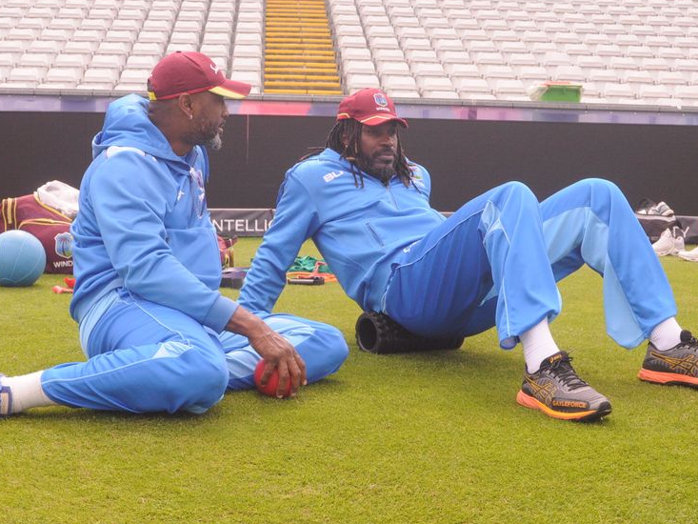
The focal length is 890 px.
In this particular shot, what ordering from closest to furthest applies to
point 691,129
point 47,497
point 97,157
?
point 47,497
point 97,157
point 691,129

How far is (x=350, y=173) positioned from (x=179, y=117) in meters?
0.87

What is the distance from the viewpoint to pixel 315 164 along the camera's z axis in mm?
3322

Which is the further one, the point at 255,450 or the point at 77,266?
the point at 77,266

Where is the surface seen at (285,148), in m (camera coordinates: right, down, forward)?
(-0.65, -1.16, 9.11)

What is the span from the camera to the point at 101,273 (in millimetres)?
2626

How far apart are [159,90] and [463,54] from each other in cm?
1083

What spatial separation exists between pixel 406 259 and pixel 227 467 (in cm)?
121

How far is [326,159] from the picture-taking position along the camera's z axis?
337 centimetres

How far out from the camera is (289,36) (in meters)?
14.4

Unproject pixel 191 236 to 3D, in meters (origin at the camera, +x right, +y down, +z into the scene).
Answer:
(-0.48, -0.08, 2.68)

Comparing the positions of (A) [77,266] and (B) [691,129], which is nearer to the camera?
(A) [77,266]

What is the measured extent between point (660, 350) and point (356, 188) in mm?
1191

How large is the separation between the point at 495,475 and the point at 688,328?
2.44 metres

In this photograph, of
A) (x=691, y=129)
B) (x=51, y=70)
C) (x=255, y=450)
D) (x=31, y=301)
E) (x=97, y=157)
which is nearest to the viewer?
(x=255, y=450)

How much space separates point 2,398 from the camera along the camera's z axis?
232 centimetres

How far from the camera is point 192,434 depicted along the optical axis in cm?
229

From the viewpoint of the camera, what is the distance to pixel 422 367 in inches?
126

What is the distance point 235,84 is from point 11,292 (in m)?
2.91

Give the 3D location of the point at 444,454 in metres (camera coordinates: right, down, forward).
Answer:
(0.23, 0.47, 2.18)

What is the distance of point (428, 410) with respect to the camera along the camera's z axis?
260 cm

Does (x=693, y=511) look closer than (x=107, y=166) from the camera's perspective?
Yes

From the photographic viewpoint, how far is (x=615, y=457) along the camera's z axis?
2.15 meters
